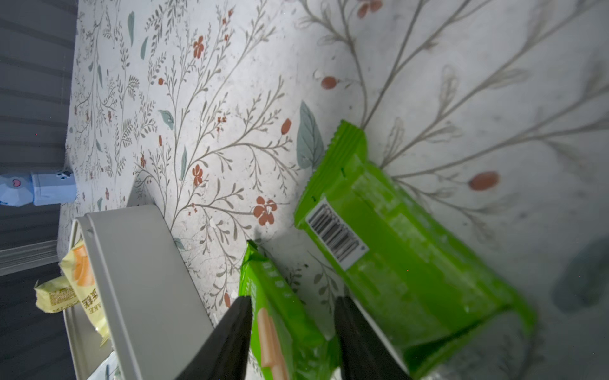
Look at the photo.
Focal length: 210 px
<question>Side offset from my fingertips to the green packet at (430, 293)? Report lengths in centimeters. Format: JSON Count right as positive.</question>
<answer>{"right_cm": 4.4}</answer>
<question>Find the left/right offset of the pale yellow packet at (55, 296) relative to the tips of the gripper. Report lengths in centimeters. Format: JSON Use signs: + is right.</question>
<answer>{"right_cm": -24.7}</answer>
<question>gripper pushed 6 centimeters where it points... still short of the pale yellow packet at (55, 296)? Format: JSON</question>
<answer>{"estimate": true}</answer>
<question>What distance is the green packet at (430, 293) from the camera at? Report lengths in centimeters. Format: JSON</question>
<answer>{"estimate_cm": 6.9}</answer>
